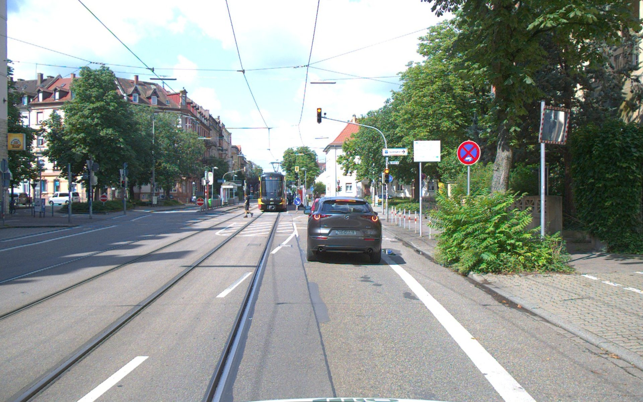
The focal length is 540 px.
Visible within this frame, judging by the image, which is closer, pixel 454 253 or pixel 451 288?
pixel 451 288

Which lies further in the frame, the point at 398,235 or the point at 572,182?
the point at 398,235

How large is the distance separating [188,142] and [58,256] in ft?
206

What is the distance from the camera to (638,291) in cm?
869

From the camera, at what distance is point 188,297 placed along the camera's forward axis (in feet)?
26.7

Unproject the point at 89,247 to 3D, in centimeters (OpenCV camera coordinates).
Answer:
(-744, 148, 1693)

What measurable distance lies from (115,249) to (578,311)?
41.1ft

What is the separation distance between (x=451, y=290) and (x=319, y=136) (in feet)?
192

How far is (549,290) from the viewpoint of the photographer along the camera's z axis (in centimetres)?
922

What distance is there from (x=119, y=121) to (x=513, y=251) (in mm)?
48229

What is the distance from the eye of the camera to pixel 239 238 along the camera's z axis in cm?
1936

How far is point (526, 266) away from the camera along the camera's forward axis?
36.3 ft

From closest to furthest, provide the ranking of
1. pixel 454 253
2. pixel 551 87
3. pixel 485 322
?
pixel 485 322
pixel 454 253
pixel 551 87

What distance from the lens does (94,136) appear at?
1984 inches

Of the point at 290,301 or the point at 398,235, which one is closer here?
the point at 290,301

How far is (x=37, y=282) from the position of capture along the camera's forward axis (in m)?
9.76

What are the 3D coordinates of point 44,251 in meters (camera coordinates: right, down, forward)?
(-8.40, 1.52, 16.10)

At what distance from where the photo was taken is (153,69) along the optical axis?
1834cm

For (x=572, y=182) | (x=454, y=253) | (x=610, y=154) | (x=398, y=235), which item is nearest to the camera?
(x=454, y=253)

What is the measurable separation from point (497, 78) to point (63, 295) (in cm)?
943

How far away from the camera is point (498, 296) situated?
9.25 meters

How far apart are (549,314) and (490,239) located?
12.8 ft

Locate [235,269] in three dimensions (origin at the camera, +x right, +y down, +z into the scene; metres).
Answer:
(-1.89, 1.42, 11.16)
